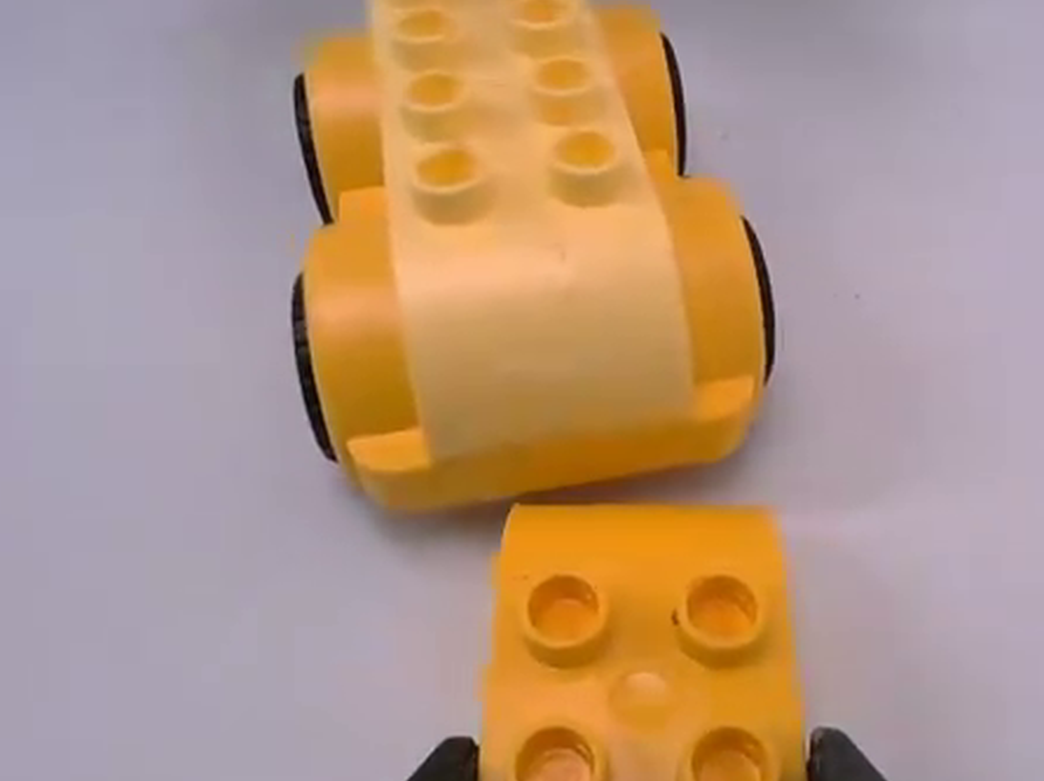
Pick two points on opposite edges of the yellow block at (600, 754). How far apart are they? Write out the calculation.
Physical size ≈ 3.1 cm
Opposite edges: (481, 754), (801, 754)
Size in the image = 801 − 481 = 320 px
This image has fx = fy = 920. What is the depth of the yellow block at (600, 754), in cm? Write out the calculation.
Depth = focal length × physical size ÷ size in the image = 920 × 3.1 ÷ 320 = 8.9 cm
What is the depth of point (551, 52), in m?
0.13
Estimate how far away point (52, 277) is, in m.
0.16
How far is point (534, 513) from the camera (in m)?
0.11
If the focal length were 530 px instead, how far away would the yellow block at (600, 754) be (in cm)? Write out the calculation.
Depth = focal length × physical size ÷ size in the image = 530 × 3.1 ÷ 320 = 5.1 cm
